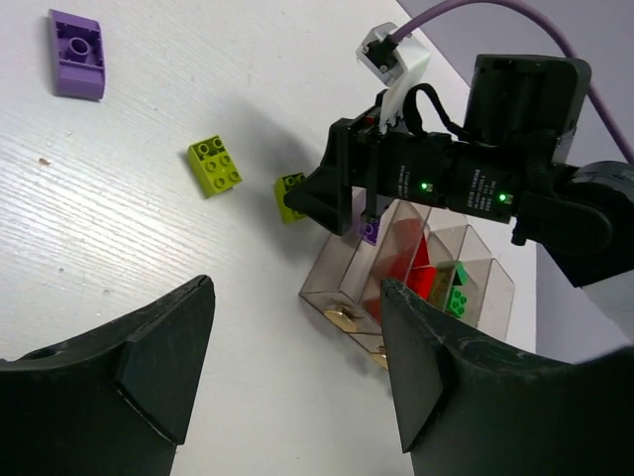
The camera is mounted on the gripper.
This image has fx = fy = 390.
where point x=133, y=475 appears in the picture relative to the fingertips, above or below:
below
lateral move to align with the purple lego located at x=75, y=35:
left by 17.3 cm
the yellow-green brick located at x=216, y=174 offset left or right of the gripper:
left by 8.0 cm
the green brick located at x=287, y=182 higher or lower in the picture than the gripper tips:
higher
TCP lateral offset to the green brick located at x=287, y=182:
left by 1.9 cm
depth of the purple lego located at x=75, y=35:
29.1 cm
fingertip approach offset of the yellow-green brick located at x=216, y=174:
18.6 cm
